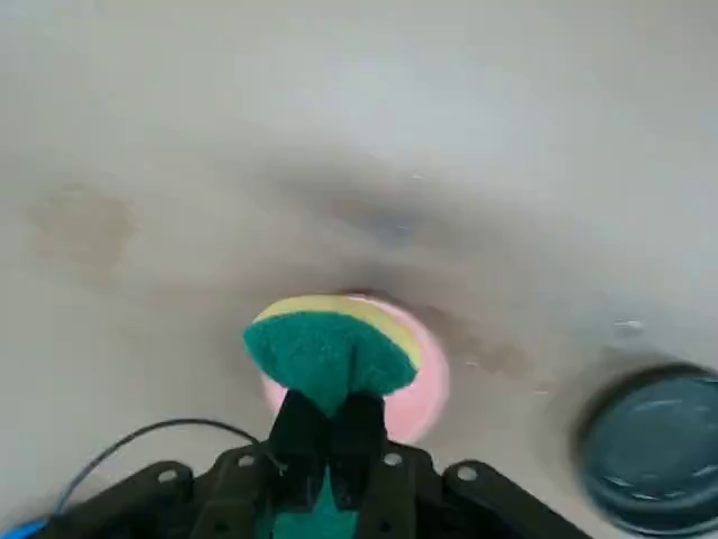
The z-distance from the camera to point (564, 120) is 322 mm.
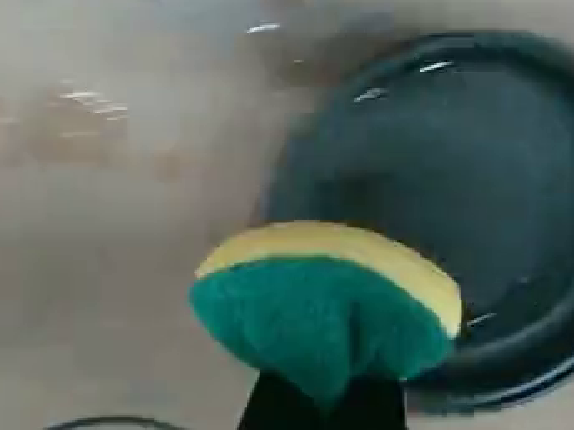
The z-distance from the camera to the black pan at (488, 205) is 268 mm.
